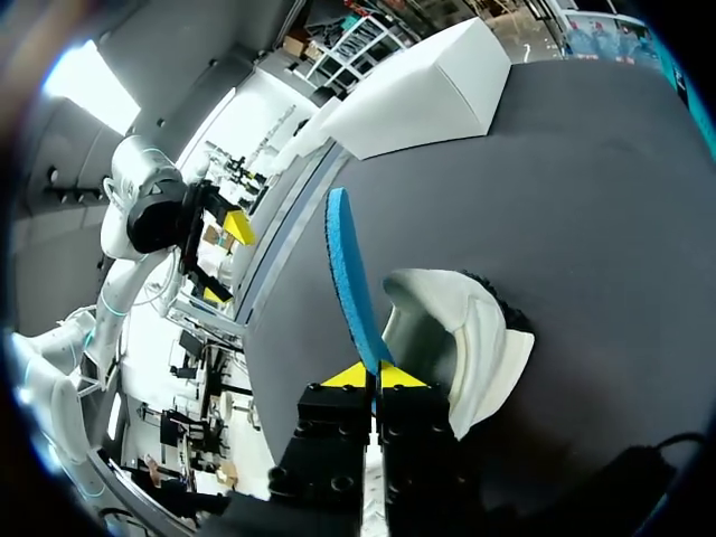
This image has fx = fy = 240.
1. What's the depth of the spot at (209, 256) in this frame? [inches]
Approx. 141.2 in
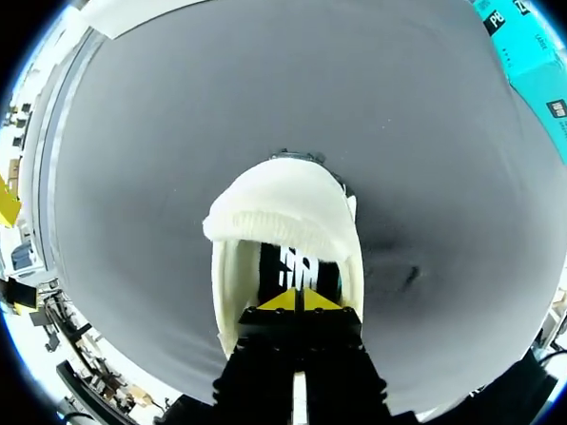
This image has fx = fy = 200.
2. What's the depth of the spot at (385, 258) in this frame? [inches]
Approx. 6.3 in
